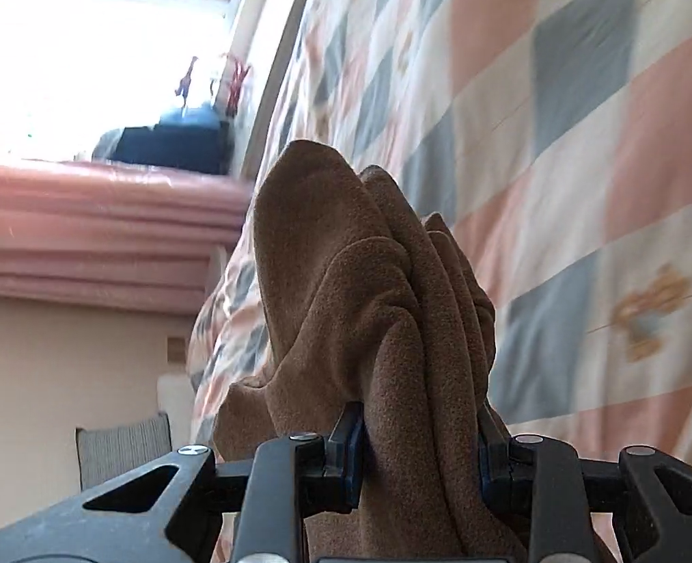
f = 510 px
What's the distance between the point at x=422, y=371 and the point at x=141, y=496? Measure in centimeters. 7.0 cm
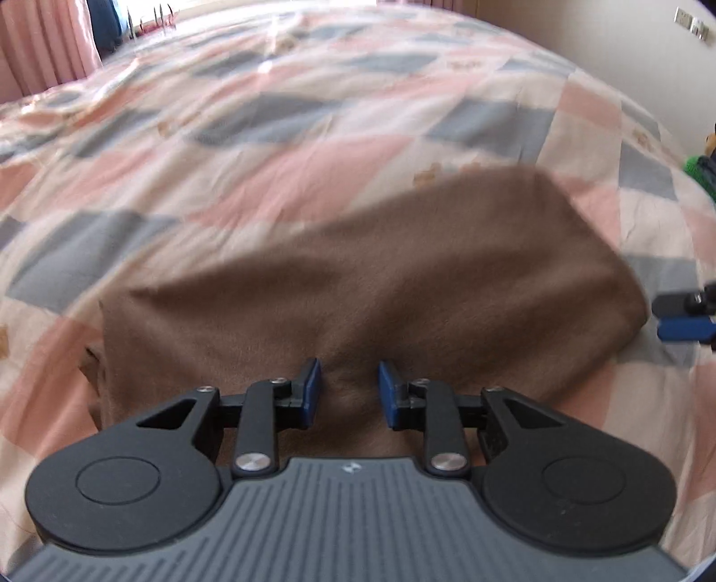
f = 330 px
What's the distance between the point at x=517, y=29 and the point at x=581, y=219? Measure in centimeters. 216.7 cm
